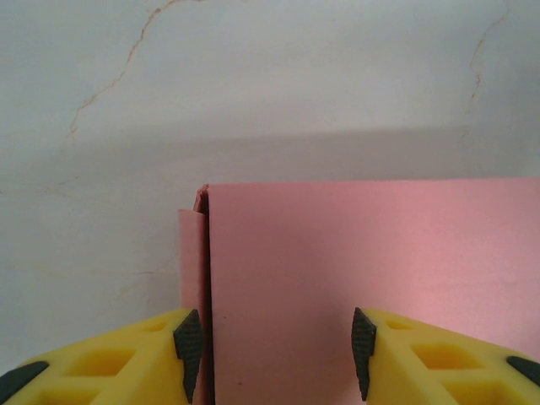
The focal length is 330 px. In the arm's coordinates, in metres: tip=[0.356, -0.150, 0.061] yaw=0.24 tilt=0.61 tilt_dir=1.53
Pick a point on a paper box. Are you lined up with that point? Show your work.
Paper box: pixel (282, 257)
Where the gripper would land if it went straight down: (270, 318)
Error right in the image ≈ 0.004 m
Error up in the image ≈ 0.019 m
Image right, in the arm's axes = (cos(yaw), sin(yaw)) = (cos(0.24), sin(0.24)) = (0.971, 0.238)
Image up, in the arm's axes = (-sin(yaw), cos(yaw)) = (-0.238, 0.971)
Move = error right × image right + error up × image up = 0.004 × (0.971, 0.238) + 0.019 × (-0.238, 0.971) = (-0.001, 0.019) m
Target = tip + move = (0.356, -0.150) + (-0.001, 0.019) = (0.355, -0.131) m
Distance to move = √((-0.001)² + 0.019²) = 0.019 m
Lined up (within 0.02 m)? 0.019 < 0.02, so yes
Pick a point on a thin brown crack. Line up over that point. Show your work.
Thin brown crack: pixel (73, 126)
Where the gripper would land if it went straight down: (270, 318)
Error right in the image ≈ -0.073 m
Error up in the image ≈ 0.070 m
Image right, in the arm's axes = (cos(yaw), sin(yaw)) = (cos(0.24), sin(0.24)) = (0.971, 0.238)
Image up, in the arm's axes = (-sin(yaw), cos(yaw)) = (-0.238, 0.971)
Move = error right × image right + error up × image up = -0.073 × (0.971, 0.238) + 0.070 × (-0.238, 0.971) = (-0.088, 0.051) m
Target = tip + move = (0.356, -0.150) + (-0.088, 0.051) = (0.268, -0.099) m
Distance to move = √((-0.088)² + 0.051²) = 0.102 m
Lined up before moving (within 0.02 m)? 0.102 ≥ 0.02, so no
